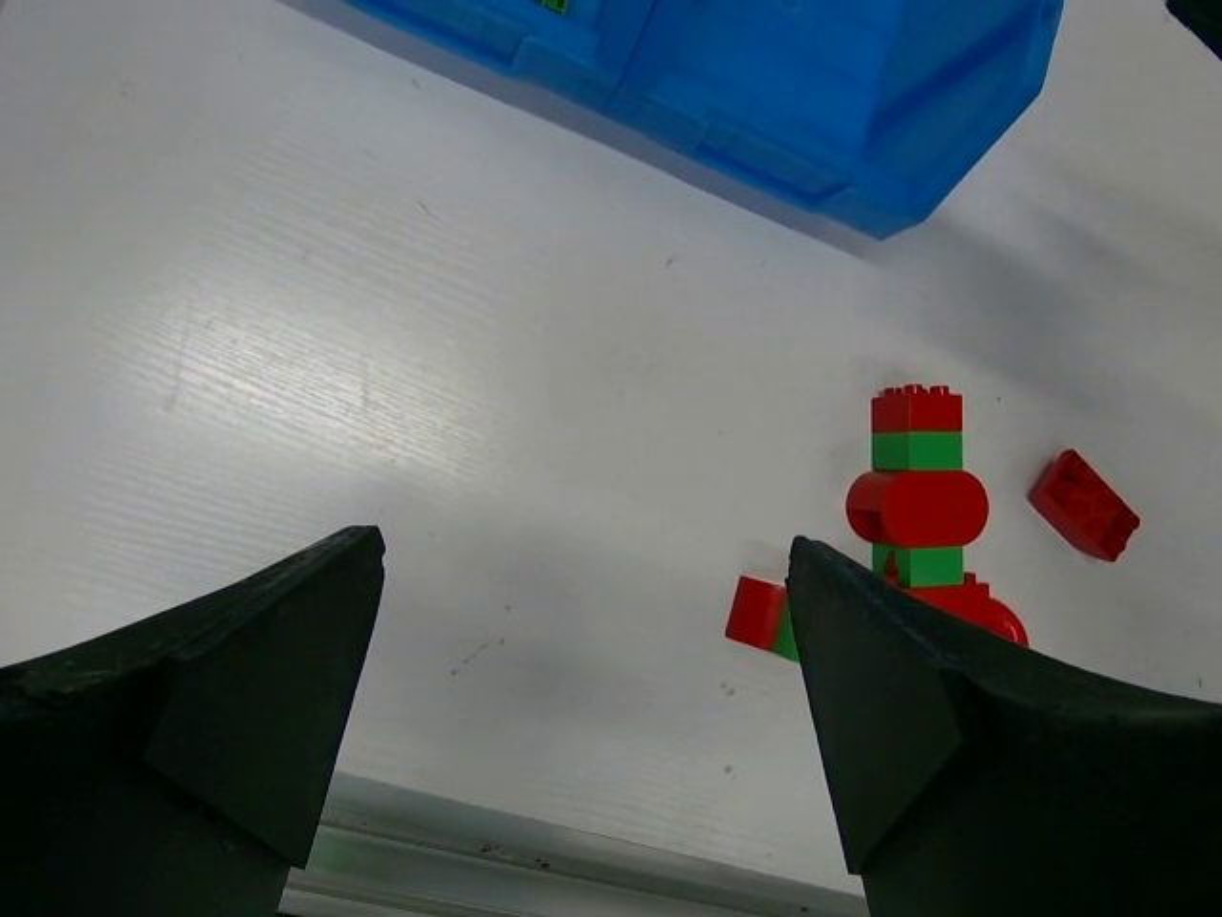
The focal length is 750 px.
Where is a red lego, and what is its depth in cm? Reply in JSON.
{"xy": [1072, 495], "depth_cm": 40.9}
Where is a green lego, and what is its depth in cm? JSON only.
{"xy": [892, 449], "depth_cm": 37.7}
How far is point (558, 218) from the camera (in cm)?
35.0
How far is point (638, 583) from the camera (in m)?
0.36
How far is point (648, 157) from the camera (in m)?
0.36
